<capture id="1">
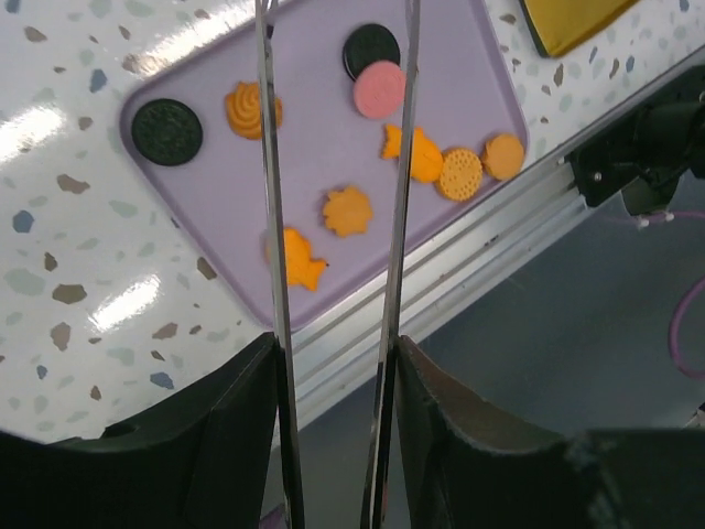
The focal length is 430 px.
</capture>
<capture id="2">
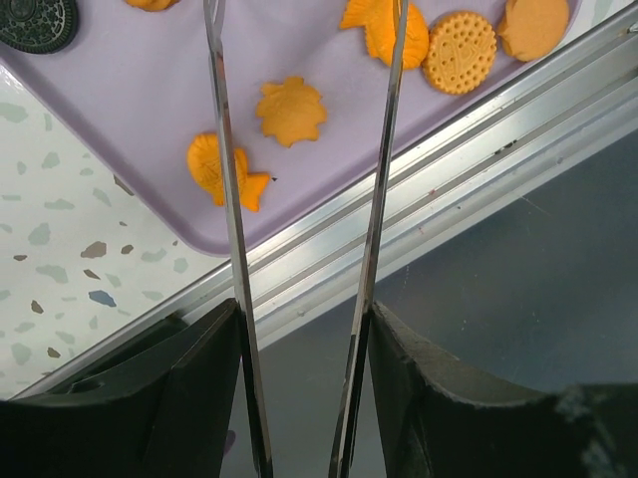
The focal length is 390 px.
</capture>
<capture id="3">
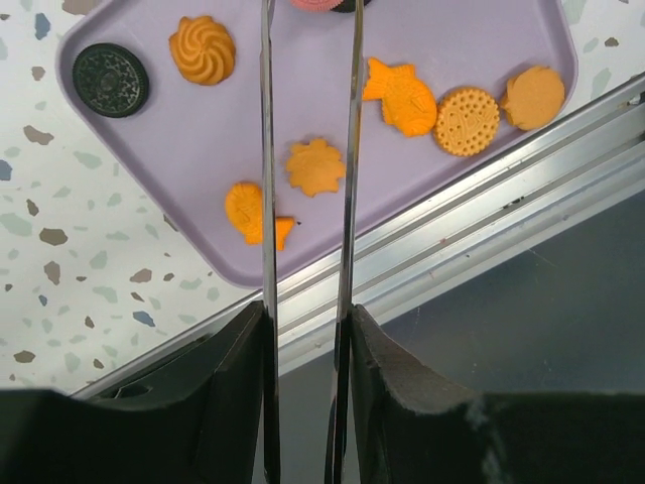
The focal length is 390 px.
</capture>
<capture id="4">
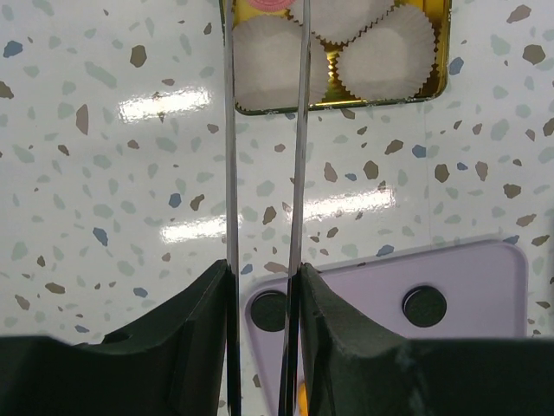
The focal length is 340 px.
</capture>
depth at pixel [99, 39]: 29.5 cm.
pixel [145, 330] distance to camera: 7.5 cm.
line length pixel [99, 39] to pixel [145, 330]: 31.2 cm.
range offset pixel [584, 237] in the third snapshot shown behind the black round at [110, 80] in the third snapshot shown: 8.4 cm.
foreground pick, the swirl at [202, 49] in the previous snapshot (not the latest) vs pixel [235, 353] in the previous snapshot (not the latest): Pixel [235, 353] in the previous snapshot (not the latest).
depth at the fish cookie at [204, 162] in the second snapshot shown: 24.6 cm.
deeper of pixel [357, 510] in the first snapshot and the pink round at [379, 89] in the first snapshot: Pixel [357, 510] in the first snapshot.
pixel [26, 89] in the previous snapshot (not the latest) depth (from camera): 26.6 cm.
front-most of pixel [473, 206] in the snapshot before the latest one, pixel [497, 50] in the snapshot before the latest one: Pixel [497, 50] in the snapshot before the latest one.
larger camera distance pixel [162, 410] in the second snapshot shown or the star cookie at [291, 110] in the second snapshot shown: The star cookie at [291, 110] in the second snapshot shown.
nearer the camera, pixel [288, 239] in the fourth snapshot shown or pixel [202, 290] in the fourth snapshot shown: Pixel [202, 290] in the fourth snapshot shown.
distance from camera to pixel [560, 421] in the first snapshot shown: 54.8 cm.
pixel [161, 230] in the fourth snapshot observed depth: 34.8 cm.
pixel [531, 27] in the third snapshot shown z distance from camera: 26.5 cm.
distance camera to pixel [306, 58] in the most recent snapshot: 27.3 cm.
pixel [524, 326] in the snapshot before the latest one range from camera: 37.3 cm.
